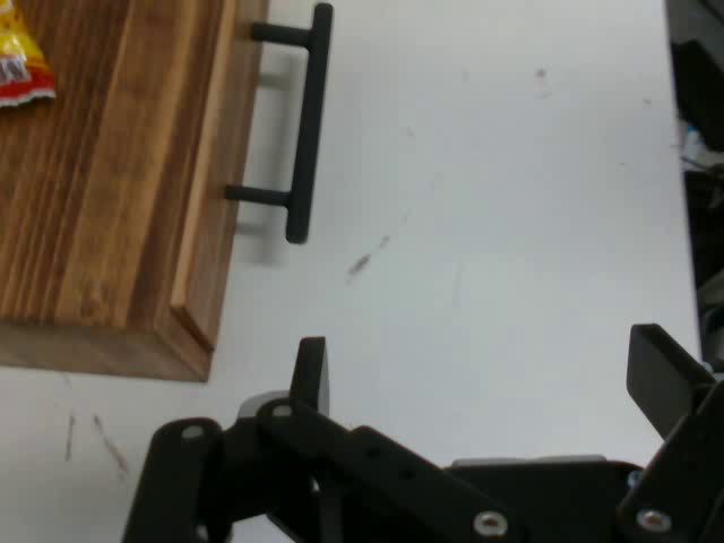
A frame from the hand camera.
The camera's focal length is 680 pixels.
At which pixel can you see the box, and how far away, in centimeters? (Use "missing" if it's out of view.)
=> (106, 182), 35.2 centimetres
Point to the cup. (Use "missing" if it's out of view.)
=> missing
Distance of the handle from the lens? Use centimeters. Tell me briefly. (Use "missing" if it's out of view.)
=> Its depth is about 43.5 centimetres.
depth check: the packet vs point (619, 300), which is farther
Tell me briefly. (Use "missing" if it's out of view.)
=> I think point (619, 300).
